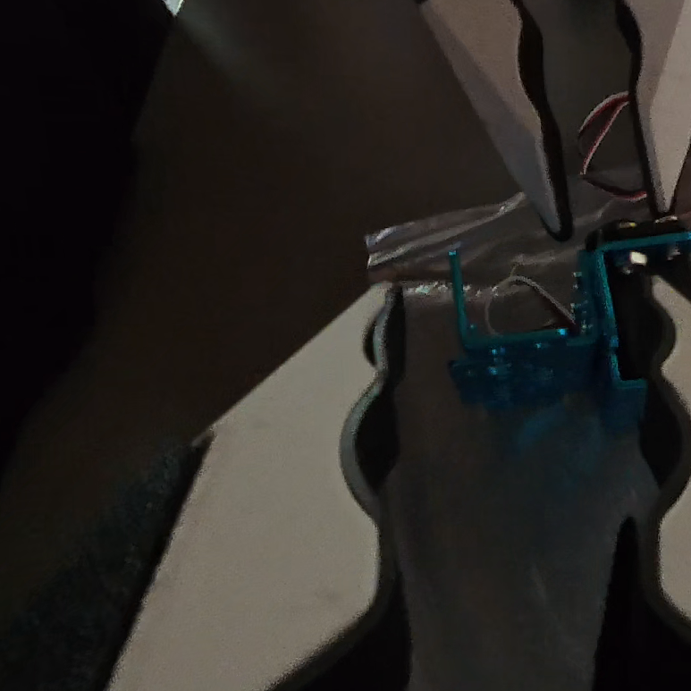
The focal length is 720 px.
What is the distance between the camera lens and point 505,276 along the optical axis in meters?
0.230

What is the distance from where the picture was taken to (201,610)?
7.6 centimetres

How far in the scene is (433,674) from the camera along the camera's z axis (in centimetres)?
18.8

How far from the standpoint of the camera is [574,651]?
0.574 ft

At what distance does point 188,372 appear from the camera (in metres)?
0.265

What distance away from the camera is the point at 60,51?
295mm
